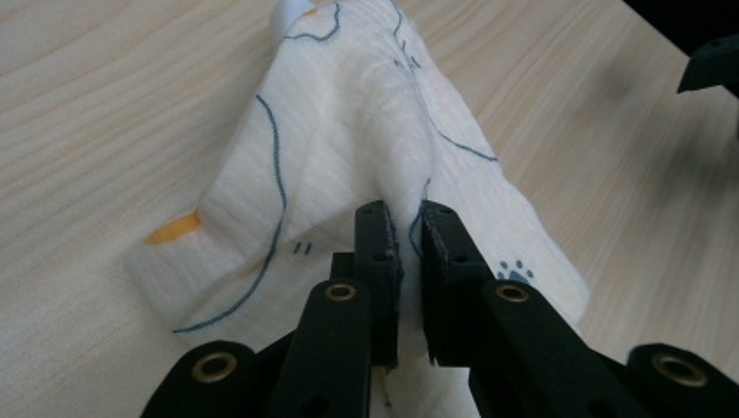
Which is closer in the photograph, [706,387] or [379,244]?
[706,387]

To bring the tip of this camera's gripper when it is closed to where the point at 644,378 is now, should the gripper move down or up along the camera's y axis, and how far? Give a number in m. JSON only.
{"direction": "down", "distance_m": 0.017}

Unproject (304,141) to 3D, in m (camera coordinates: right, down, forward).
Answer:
(-0.022, -0.022, 0.124)

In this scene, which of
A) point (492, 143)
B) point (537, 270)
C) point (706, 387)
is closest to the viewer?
point (706, 387)

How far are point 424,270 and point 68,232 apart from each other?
110 millimetres

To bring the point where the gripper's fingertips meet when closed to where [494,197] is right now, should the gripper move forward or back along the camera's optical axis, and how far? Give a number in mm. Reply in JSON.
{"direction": "forward", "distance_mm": 27}

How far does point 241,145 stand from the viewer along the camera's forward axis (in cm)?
11.6

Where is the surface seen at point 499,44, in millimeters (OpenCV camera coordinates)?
(73, -94, 213)

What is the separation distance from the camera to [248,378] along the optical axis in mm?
54

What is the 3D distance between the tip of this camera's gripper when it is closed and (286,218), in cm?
3.6

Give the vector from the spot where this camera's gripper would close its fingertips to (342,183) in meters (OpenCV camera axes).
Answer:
(-0.018, -0.016, 0.010)

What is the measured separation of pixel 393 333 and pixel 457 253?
22 mm

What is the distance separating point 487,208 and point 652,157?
144 millimetres

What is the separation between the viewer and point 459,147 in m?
0.154

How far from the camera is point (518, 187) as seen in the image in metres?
0.177

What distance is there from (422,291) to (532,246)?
66mm

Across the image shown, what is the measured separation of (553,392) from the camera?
0.160 feet

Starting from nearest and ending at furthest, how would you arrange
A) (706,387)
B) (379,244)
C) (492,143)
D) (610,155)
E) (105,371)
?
(706,387) → (379,244) → (105,371) → (492,143) → (610,155)

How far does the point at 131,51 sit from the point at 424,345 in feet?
0.495

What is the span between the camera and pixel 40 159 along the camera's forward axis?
122mm

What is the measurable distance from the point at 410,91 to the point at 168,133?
3.53 inches

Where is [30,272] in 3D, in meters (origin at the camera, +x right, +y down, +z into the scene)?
(-0.100, 0.019, 0.110)

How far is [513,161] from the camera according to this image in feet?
0.598

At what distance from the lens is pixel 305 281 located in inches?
4.31

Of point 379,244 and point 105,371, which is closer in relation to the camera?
point 379,244

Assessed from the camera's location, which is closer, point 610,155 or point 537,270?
point 537,270

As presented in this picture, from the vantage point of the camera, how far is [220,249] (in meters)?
0.105
